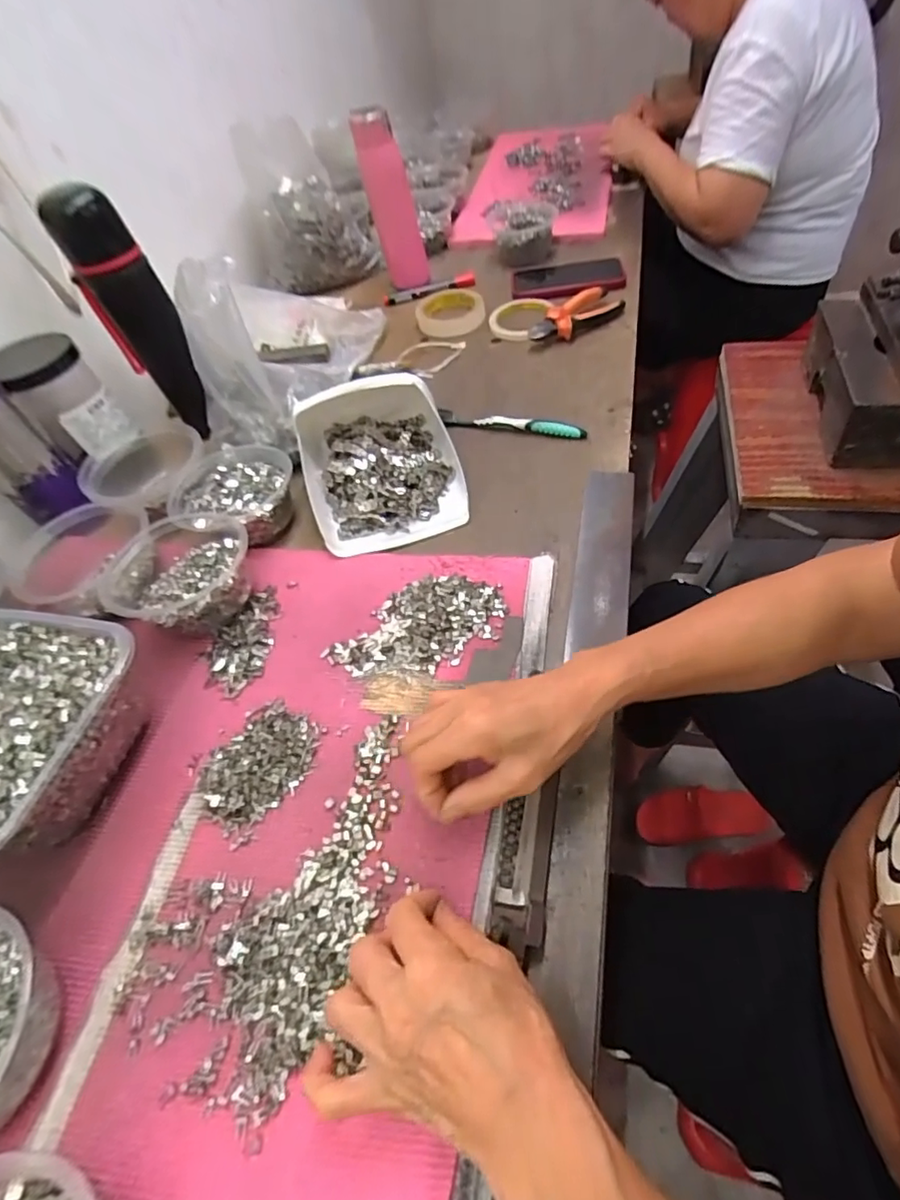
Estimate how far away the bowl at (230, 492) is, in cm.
56.8
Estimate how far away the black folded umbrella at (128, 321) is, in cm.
60.5
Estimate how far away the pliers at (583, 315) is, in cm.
74.9
